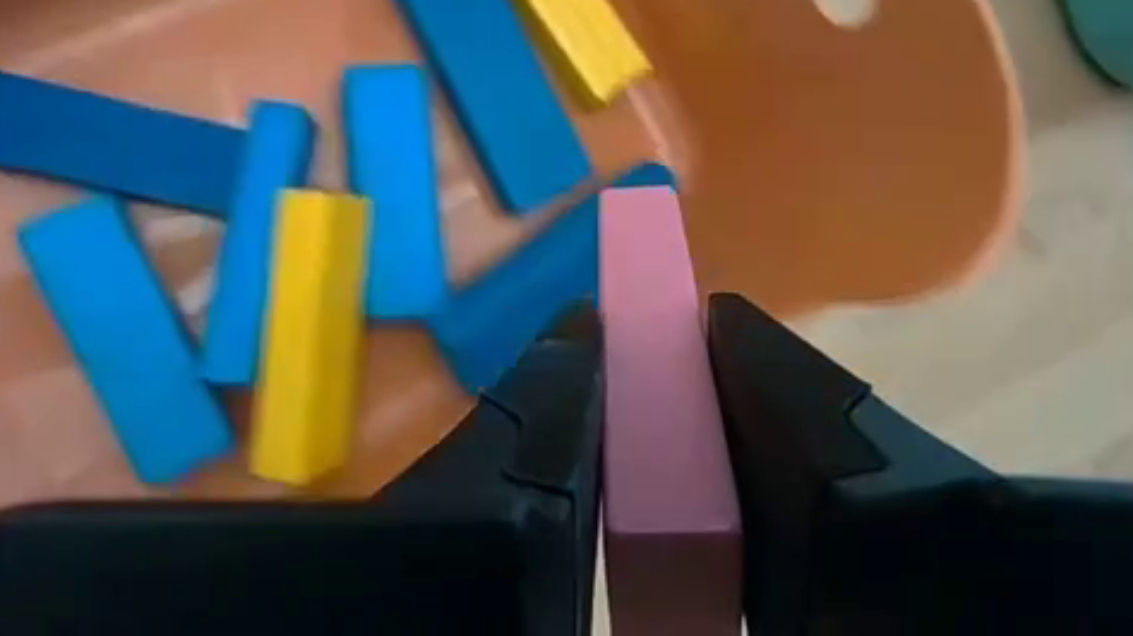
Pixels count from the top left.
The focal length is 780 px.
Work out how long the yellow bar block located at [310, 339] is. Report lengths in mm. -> roughly 74 mm
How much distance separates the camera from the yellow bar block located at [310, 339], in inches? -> roughly 7.9 in
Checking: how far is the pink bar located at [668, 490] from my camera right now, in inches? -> roughly 3.1 in
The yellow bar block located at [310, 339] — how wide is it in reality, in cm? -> roughly 2.5 cm
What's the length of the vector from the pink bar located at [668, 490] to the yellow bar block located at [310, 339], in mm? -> roughly 142 mm
